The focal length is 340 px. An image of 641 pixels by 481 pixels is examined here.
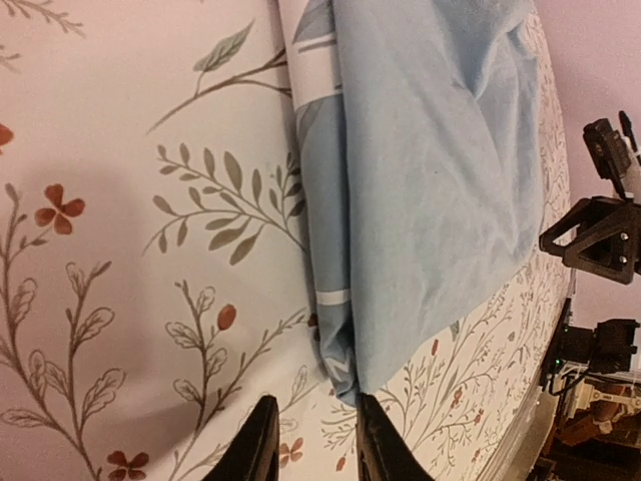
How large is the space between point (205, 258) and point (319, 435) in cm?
8.8

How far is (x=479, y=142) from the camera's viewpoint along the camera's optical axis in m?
0.162

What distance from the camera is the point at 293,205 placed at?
0.366 feet

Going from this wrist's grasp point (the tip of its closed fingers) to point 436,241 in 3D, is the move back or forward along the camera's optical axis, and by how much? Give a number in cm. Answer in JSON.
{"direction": "forward", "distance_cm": 5.0}

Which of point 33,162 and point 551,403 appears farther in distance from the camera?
point 551,403

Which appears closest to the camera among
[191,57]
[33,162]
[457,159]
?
[33,162]

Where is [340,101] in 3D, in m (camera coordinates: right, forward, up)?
(0.007, 0.098, 0.041)

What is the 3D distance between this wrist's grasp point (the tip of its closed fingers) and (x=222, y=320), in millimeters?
39

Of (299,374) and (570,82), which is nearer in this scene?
(299,374)

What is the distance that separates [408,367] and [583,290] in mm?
727

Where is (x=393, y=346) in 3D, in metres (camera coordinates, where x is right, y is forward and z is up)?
(0.029, 0.124, -0.042)

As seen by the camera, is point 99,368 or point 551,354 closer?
point 99,368

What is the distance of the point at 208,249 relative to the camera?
93 millimetres

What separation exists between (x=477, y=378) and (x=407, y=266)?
169mm

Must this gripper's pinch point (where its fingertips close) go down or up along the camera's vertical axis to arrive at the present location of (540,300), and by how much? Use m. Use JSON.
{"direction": "down", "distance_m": 0.028}

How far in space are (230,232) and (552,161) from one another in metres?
0.465

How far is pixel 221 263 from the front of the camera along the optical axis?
3.78 inches

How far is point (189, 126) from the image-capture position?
0.087 meters

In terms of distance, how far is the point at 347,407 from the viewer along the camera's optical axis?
13.4 centimetres

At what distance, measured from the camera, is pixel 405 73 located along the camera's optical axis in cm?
12.2

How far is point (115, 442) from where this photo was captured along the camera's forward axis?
7.3 cm

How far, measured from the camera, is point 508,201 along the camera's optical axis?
19.4 cm

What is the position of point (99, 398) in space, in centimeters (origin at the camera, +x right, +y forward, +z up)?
(-5.8, 7.2, -4.4)

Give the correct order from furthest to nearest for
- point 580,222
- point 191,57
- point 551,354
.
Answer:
point 551,354 > point 580,222 > point 191,57

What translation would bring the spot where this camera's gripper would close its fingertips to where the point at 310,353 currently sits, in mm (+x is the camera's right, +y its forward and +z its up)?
(-3, 26, 9)

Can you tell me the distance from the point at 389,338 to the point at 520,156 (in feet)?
0.595

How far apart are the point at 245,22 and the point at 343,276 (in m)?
0.089
